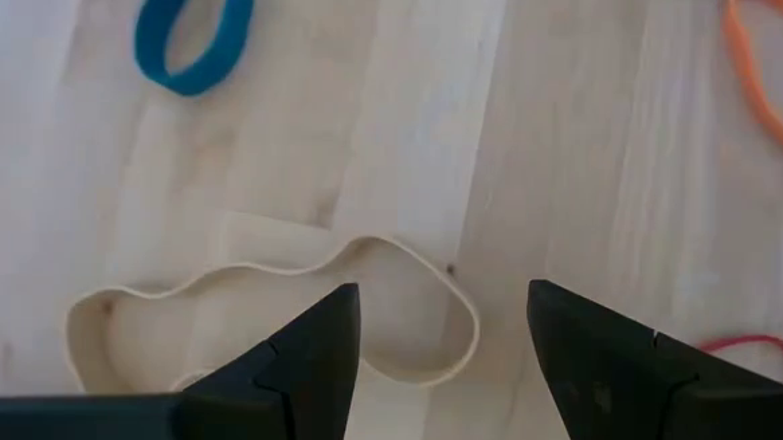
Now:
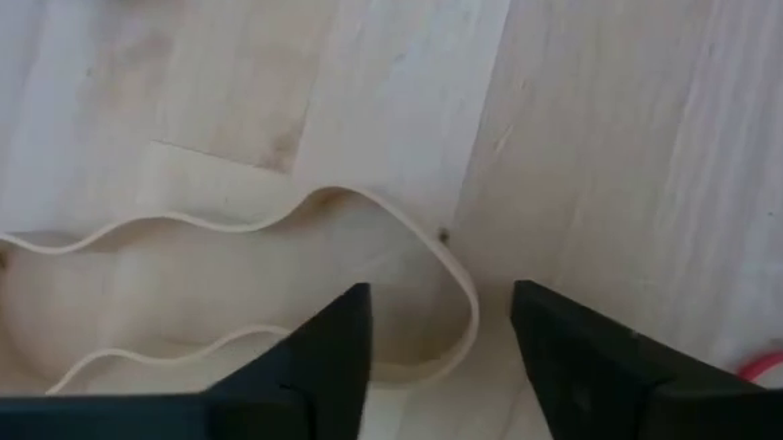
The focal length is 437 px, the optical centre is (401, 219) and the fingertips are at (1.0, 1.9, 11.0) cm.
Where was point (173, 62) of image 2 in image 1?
[239, 149]
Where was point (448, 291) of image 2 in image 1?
[456, 311]
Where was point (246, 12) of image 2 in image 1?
[292, 110]
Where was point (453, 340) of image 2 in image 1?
[463, 351]
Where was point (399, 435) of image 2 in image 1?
[424, 434]
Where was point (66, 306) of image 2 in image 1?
[160, 340]
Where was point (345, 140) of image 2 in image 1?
[372, 201]
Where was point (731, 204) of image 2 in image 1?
[664, 232]
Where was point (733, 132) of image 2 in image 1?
[661, 178]
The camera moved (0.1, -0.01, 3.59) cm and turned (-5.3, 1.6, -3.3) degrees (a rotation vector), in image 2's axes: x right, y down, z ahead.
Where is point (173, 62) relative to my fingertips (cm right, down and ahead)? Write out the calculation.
Same point in image 1: (239, 149)
Lens distortion: small
With the camera's turn undone = (239, 149) rotated by (5.3, -1.6, 3.3) degrees = (227, 96)
Shift in x = 227 - 173 = 54 px
Pixels from centre = 227 - 401 = -174 px
Depth = (focal length * move right - pixels from centre * move ahead) / shift = (437 * 0.1 - (-174) * 3.59) / 54 = (43.7 - (-624.66)) / 54 = 668.36 / 54 = 12.4 cm
Right of the camera = (x - centre x) * depth / focal length = (173 - 401) * 12.4 / 437 = -6.5 cm
Down from the camera = (y - centre y) * depth / focal length = (62 - 219) * 12.4 / 437 = -4.5 cm
From the fingertips = (right, down, depth) - fingertips = (-6.5, -4.5, 12.4) - (1.0, 1.9, 11.0) = (-7.5, -6.4, 1.4) cm
Would the fingertips close on that exact spot? no
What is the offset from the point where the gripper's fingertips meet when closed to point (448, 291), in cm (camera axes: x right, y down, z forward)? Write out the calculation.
Same point in image 1: (456, 311)
Lens distortion: small
With the camera's turn undone = (456, 311) rotated by (5.3, -1.6, 3.3) degrees = (439, 272)
Shift in y = 272 - 291 = -19 px
Pixels from centre = 272 - 219 = 53 px
Depth = (focal length * move down - pixels from centre * move ahead) / shift = (437 * (-0.01) - 53 * 3.59) / (-19) = (-4.37 - 190.27) / (-19) = -194.64 / (-19) = 10.2 cm
Right of the camera = (x - centre x) * depth / focal length = (448 - 401) * 10.2 / 437 = 1.1 cm
Down from the camera = (y - centre y) * depth / focal length = (291 - 219) * 10.2 / 437 = 1.7 cm
From the fingertips = (right, down, depth) - fingertips = (1.1, 1.7, 10.2) - (1.0, 1.9, 11.0) = (0.1, -0.2, -0.8) cm
Would the fingertips close on that exact spot? yes
